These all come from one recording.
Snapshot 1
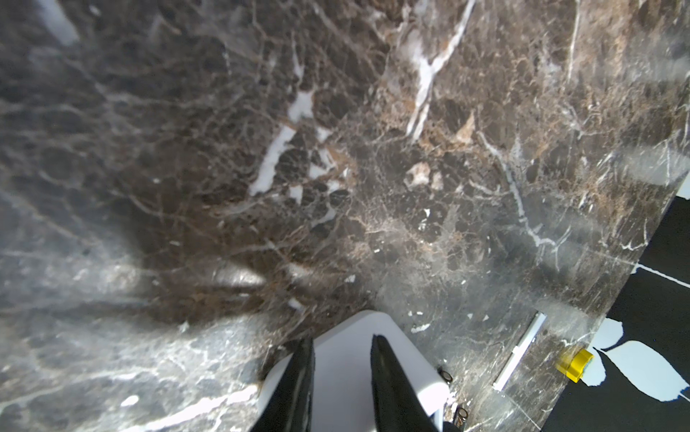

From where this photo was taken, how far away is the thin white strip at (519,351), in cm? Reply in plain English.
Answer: That's 27.1 centimetres.
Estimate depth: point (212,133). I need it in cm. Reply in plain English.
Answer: I'd estimate 7.5 centimetres.
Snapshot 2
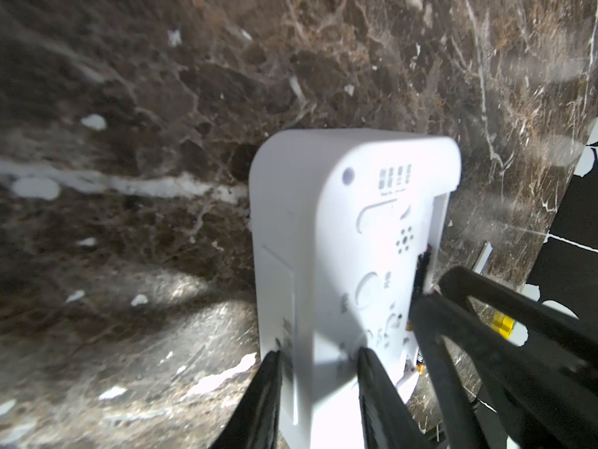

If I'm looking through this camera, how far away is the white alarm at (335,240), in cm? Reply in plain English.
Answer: Its depth is about 6.7 centimetres.
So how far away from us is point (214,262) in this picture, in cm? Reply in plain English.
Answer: I'd say 10.1 centimetres.
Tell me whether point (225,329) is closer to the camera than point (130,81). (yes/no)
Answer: No.
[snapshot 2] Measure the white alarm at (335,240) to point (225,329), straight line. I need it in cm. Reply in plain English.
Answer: The distance is about 7.3 centimetres.
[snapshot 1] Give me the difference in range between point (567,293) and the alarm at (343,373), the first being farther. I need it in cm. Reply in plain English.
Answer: It's 20.3 centimetres deeper.
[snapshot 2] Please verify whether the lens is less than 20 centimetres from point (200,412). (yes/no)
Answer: Yes.
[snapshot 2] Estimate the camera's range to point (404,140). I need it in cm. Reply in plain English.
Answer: Roughly 7.2 centimetres.
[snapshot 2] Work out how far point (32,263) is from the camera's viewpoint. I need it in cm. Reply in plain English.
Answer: About 7.3 centimetres.
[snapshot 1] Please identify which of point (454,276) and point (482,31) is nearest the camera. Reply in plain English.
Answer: The closer one is point (482,31).
